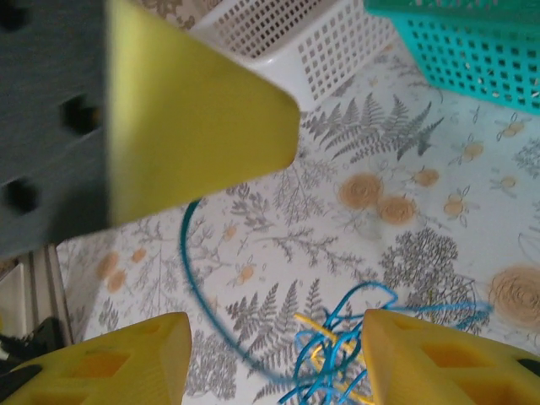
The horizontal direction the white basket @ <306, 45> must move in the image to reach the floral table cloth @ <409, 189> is right.
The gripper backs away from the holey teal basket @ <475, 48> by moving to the left.
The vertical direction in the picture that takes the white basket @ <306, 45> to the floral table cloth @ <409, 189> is down.
